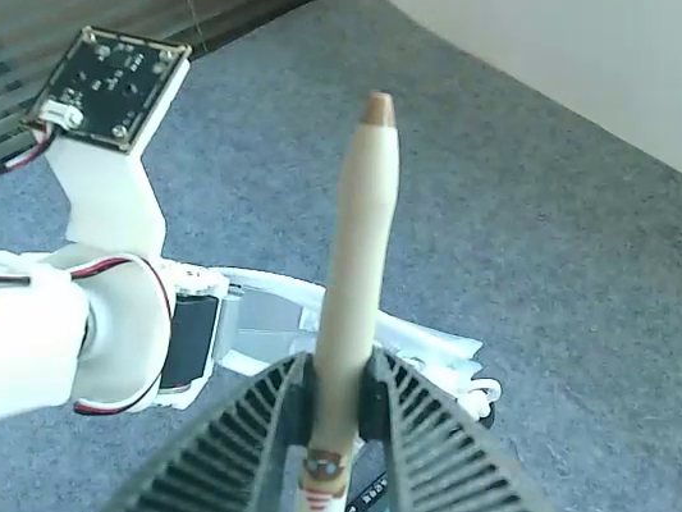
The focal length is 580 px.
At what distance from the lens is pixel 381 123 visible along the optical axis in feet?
0.367

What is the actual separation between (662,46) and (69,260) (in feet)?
1.481

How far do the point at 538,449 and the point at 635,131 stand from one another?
1.004 ft

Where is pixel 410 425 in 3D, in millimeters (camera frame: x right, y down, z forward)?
(12, 30, 101)

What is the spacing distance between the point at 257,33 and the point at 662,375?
55.2 centimetres

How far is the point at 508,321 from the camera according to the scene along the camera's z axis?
16.78 inches

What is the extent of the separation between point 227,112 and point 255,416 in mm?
543

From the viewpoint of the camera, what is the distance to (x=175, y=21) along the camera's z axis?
2.182 ft

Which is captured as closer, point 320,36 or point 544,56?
point 544,56

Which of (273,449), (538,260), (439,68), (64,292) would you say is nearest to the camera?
(273,449)

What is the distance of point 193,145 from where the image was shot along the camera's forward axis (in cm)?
58.2

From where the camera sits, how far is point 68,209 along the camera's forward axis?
55.3 centimetres

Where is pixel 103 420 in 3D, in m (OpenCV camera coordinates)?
(-0.169, 0.117, 0.423)

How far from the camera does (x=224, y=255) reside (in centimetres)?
49.6

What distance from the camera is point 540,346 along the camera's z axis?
41.2cm

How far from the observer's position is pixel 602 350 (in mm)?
405

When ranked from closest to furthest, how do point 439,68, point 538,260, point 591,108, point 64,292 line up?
point 64,292 < point 538,260 < point 591,108 < point 439,68

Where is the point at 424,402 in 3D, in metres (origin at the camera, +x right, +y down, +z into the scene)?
(0.015, 0.027, 0.107)

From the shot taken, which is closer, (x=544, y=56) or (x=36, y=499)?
(x=36, y=499)

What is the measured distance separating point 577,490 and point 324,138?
37.5 centimetres

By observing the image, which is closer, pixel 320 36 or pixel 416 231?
pixel 416 231

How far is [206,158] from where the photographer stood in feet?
1.869

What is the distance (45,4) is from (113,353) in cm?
53.2
